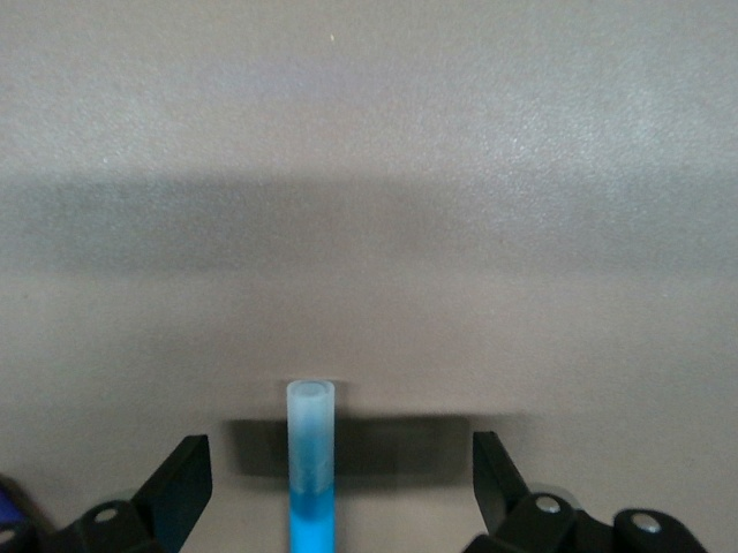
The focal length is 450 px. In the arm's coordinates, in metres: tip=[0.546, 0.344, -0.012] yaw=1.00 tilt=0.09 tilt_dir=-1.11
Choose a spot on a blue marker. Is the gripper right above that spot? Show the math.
Blue marker: at (311, 398)
Where the gripper would land: (342, 440)
Offset right in the image ≈ -0.008 m
Offset up in the image ≈ 0.025 m
Image right, in the arm's axes = (cos(yaw), sin(yaw)) = (cos(1.00), sin(1.00)) = (0.540, 0.841)
Image up, in the arm's axes = (-sin(yaw), cos(yaw)) = (-0.841, 0.540)
Move = offset right × image right + offset up × image up = -0.008 × (0.540, 0.841) + 0.025 × (-0.841, 0.540) = (-0.025, 0.007) m
Target = tip + move = (0.546, 0.344) + (-0.025, 0.007) = (0.521, 0.351) m
Distance to move = √((-0.025)² + 0.007²) = 0.026 m
Lined up (within 0.02 m)? 0.026 ≥ 0.02, so no
